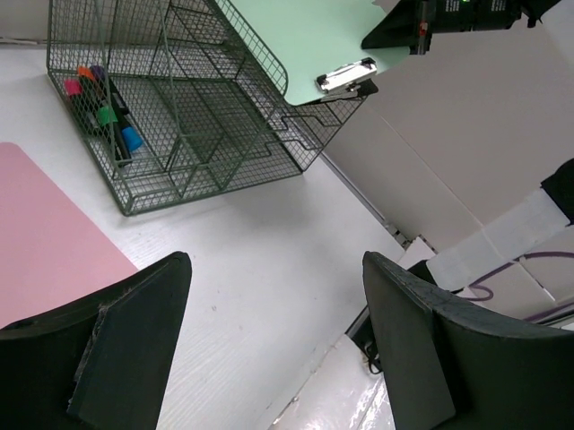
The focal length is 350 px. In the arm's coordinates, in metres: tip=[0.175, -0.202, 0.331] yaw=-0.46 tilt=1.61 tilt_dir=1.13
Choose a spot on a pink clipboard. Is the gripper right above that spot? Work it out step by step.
Pink clipboard: pixel (58, 259)
Where the gripper would land: (132, 416)
Gap right in the picture ≈ -0.129 m
Gap up in the picture ≈ 0.154 m
Picture right, in the arm's axes = (cos(yaw), sin(yaw)) = (cos(-0.46), sin(-0.46)) = (0.896, -0.444)
Picture up, in the arm's axes = (-sin(yaw), cos(yaw)) = (0.444, 0.896)
Move = gap right × picture right + gap up × picture up = -0.129 × (0.896, -0.444) + 0.154 × (0.444, 0.896) = (-0.047, 0.195) m
Goal = tip + move = (0.175, -0.202) + (-0.047, 0.195) = (0.128, -0.007) m
Length of the move = √((-0.047)² + 0.195²) = 0.201 m
Lined up (within 0.02 m)? 0.201 ≥ 0.02, so no
